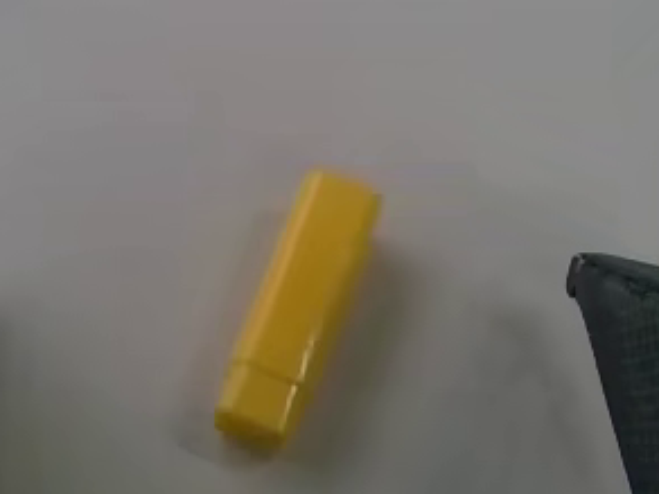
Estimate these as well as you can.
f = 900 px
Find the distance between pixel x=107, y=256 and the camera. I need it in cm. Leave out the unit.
10.9
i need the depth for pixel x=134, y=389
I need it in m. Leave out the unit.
0.103
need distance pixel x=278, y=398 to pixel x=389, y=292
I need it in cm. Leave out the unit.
2.2
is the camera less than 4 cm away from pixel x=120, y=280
no
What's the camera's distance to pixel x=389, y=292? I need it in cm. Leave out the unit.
11.4
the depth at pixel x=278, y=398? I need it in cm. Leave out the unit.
9.9
